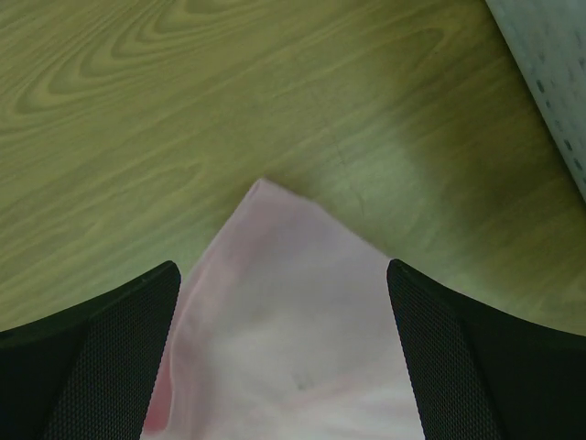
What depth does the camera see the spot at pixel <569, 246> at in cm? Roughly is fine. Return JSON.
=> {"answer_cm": 20}
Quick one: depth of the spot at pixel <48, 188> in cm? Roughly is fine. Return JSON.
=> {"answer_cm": 20}
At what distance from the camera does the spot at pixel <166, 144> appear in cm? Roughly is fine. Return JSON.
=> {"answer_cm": 19}
